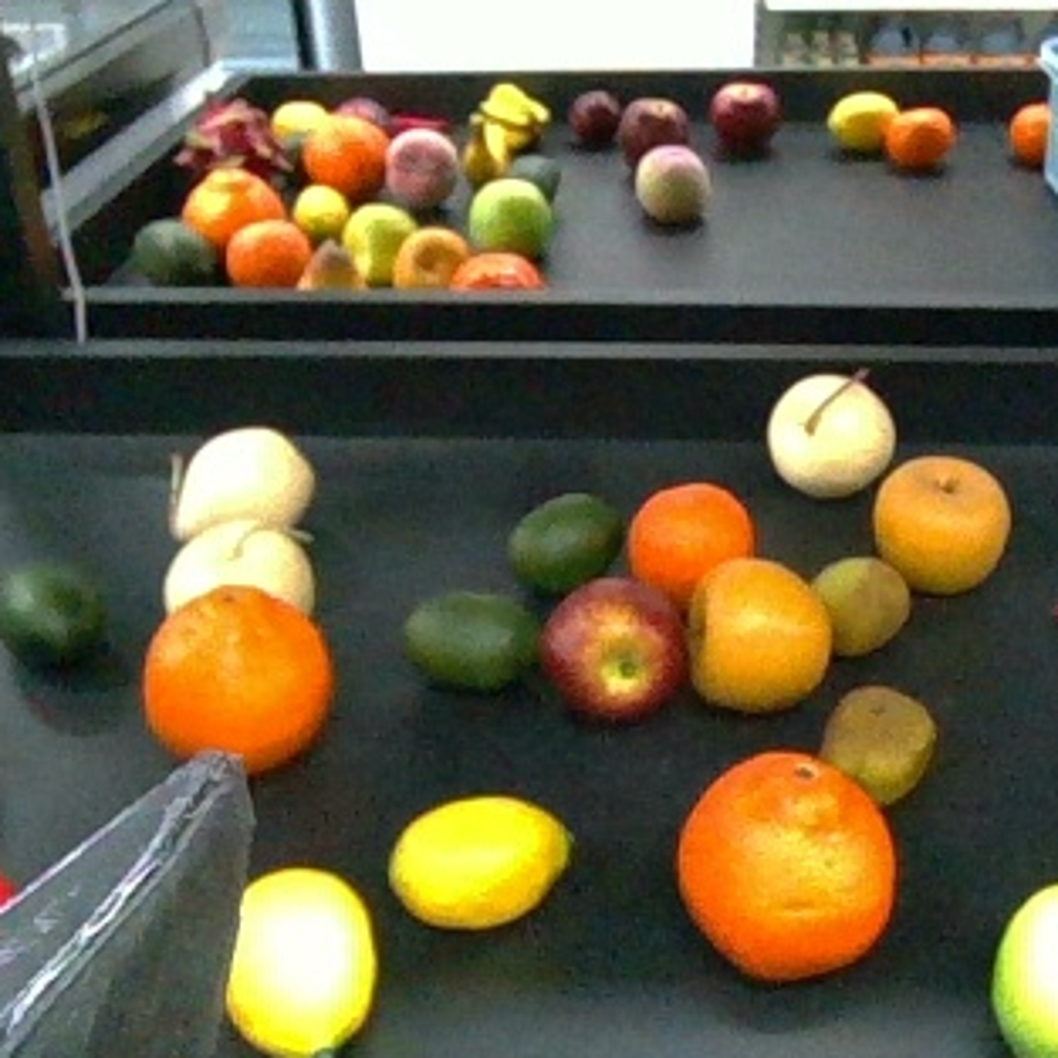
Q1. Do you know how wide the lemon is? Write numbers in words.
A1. Eight centimetres.

